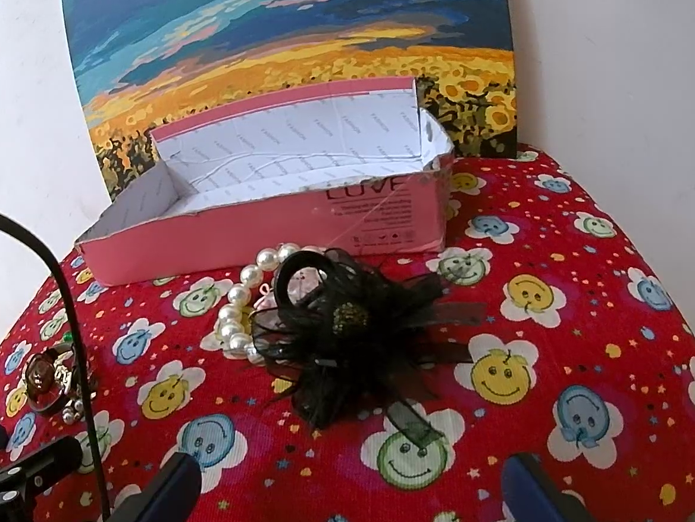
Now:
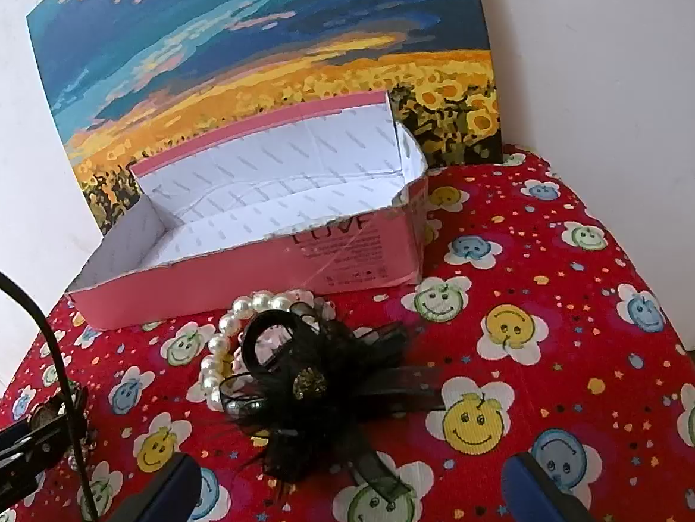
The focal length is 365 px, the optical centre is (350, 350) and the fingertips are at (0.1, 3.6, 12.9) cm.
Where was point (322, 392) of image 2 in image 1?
[363, 326]
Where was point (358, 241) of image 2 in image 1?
[389, 203]
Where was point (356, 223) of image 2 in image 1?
[389, 184]
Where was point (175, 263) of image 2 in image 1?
[201, 212]
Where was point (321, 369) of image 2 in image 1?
[361, 304]
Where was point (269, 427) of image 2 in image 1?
[304, 360]
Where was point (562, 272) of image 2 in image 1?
[576, 252]
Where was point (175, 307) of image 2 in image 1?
[191, 261]
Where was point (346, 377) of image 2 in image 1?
[386, 315]
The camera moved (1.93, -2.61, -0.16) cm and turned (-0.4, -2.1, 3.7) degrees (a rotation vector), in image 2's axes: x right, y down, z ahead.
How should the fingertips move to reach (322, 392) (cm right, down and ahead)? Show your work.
Match in image 1: (363, 326)
Lens distortion: small
With the camera's turn undone = (363, 326) rotated by (0.4, 2.1, -3.7) degrees = (375, 322)
Disparity in y = 322 − 392 = -70 px
Pixels from centre = 322 − 350 = -28 px
Depth = (focal length × move down − pixels from centre × move ahead) ÷ disparity = (365 × (-2.61) − (-28) × (-0.16)) ÷ (-70) = (-952.65 − 4.48) ÷ (-70) = -957.13 ÷ (-70) = 13.7 cm
Right of the camera = (x − centre x) × depth ÷ focal length = (322 − 350) × 13.7 ÷ 365 = -1.1 cm
Down from the camera = (y − centre y) × depth ÷ focal length = (392 − 350) × 13.7 ÷ 365 = 1.6 cm
Offset = (right, down, depth) − fingertips = (-1.1, 1.6, 13.7) − (0.1, 3.6, 12.9) = (-1.2, -2.0, 0.8) cm
If I closed now, would that point be between the fingertips? maybe
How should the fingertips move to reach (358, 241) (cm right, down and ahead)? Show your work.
Match in image 1: (389, 203)
Lens distortion: too large to triangulate
Depth ≈ 19.1 cm
Right of the camera = (x − centre x) × depth ÷ focal length = (358 − 350) × 19.1 ÷ 365 = 0.4 cm
Down from the camera = (y − centre y) × depth ÷ focal length = (241 − 350) × 19.1 ÷ 365 = -5.7 cm
Offset = (right, down, depth) − fingertips = (0.4, -5.7, 19.1) − (0.1, 3.6, 12.9) = (0.3, -9.3, 6.2) cm
If I closed now, would that point be between the fingertips? no
